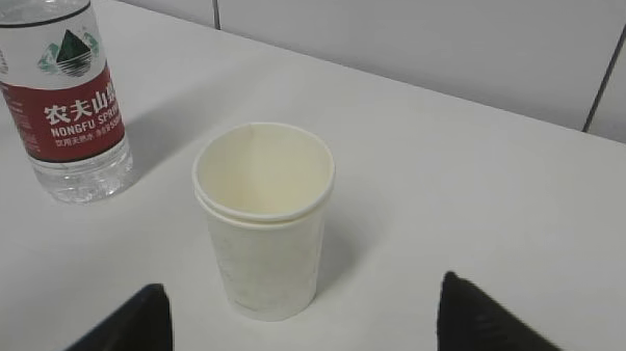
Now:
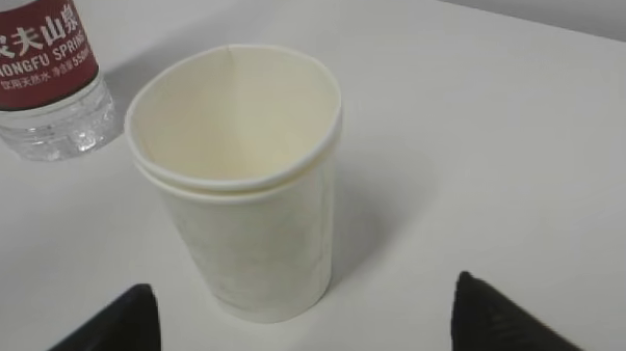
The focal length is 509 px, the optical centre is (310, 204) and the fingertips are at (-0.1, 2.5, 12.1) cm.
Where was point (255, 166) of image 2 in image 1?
[272, 206]
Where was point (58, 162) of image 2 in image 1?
[87, 204]
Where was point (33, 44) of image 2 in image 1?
[85, 112]
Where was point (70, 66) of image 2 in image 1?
[108, 129]
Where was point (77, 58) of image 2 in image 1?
[113, 122]
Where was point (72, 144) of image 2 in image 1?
[100, 190]
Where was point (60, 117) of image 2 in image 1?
[95, 168]
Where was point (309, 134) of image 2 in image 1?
[307, 185]
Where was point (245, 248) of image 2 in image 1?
[268, 261]
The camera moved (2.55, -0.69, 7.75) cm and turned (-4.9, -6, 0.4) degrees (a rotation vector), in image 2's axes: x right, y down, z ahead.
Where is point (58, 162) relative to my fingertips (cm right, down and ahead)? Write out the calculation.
Same point in image 1: (87, 204)
Lens distortion: small
With the camera's turn undone = (87, 204) rotated by (4.9, 6, -0.4) degrees = (147, 162)
Shift in x = 147 - 58 = 89 px
Pixels from centre = 147 - 310 = -163 px
Depth = (focal length × move right - pixels from centre × move ahead) / shift = (509 × 2.55 - (-163) × 7.75) / 89 = (1297.95 - (-1263.25)) / 89 = 2561.2 / 89 = 28.8 cm
Right of the camera ≈ -14.1 cm
Down from the camera ≈ -2.3 cm
Offset = (right, down, depth) - fingertips = (-14.1, -2.3, 28.8) - (-0.1, 2.5, 12.1) = (-14.0, -4.8, 16.7) cm
Between the fingers? no
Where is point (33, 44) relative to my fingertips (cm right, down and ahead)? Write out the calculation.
Same point in image 1: (85, 112)
Lens distortion: small
With the camera's turn undone = (85, 112) rotated by (4.9, 6, -0.4) degrees = (142, 72)
Shift in x = 142 - 33 = 109 px
Pixels from centre = 142 - 310 = -168 px
Depth = (focal length × move right - pixels from centre × move ahead) / shift = (509 × 2.55 - (-168) × 7.75) / 109 = (1297.95 - (-1302)) / 109 = 2599.95 / 109 = 23.9 cm
Right of the camera ≈ -12.8 cm
Down from the camera ≈ -7.4 cm
Offset = (right, down, depth) - fingertips = (-12.8, -7.4, 23.9) - (-0.1, 2.5, 12.1) = (-12.7, -9.9, 11.8) cm
Between the fingers? no
